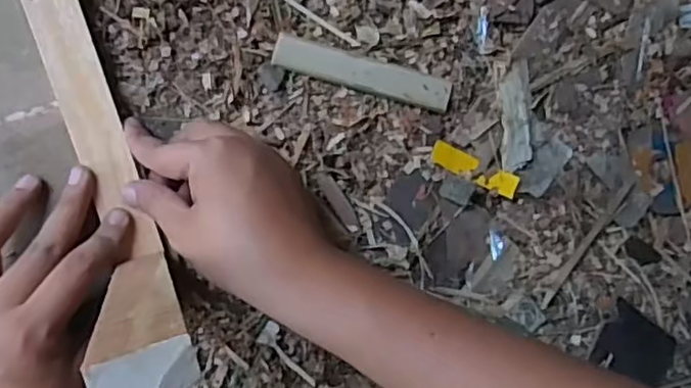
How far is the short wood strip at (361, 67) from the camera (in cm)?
45.4
